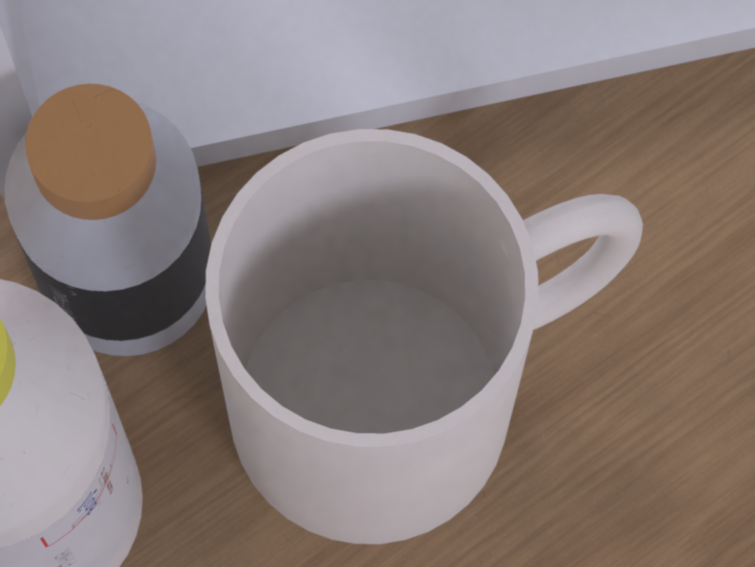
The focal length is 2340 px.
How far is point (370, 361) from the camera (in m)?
0.64
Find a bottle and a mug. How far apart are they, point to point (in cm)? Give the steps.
Bottle: at (111, 218), depth: about 56.4 cm
Mug: at (386, 325), depth: about 64.1 cm
Offset in the image plane: about 7.2 cm
Depth offset = 64.1 - 56.4 = 7.7 cm
Distance = sqrt(offset in the image plane^2 + depth offset^2) = sqrt(7.2^2 + 7.7^2) = 10.5 cm
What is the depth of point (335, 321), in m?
0.64
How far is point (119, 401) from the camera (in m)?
0.64
